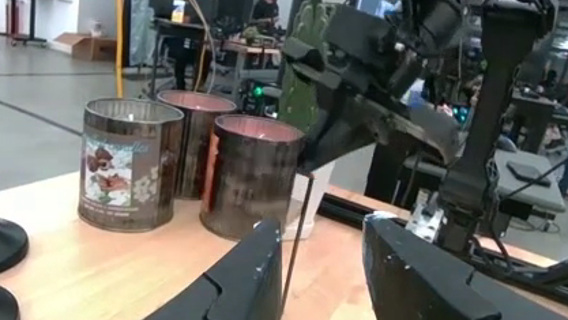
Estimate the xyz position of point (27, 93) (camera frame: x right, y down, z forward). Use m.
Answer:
(-2.401, -0.626, 4.072)

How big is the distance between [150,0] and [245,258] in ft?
15.821

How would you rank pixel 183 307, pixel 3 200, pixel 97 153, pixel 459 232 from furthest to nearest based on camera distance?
pixel 459 232
pixel 3 200
pixel 97 153
pixel 183 307

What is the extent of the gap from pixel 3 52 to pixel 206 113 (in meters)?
5.963

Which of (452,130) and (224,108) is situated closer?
(452,130)

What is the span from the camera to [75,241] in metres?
0.313

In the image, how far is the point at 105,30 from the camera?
220.59 inches

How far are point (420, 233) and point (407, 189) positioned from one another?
32.8cm

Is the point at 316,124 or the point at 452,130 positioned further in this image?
the point at 316,124

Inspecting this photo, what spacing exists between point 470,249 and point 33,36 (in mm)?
6149

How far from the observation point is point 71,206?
360 mm

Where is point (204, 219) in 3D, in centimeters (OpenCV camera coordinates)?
(-6.6, 5.0, 37.0)

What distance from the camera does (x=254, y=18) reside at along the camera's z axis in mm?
5253

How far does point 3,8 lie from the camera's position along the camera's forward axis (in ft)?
17.957

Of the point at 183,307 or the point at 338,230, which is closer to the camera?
the point at 183,307

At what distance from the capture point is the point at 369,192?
1161 mm

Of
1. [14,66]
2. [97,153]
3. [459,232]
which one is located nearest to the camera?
[97,153]

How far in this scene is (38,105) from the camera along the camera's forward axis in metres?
3.760

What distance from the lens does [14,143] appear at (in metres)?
2.932

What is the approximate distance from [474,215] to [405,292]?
28.10 inches

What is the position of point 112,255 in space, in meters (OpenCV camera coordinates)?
(-0.120, 0.066, 0.305)

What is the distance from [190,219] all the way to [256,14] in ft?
17.125

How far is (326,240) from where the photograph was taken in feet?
2.379
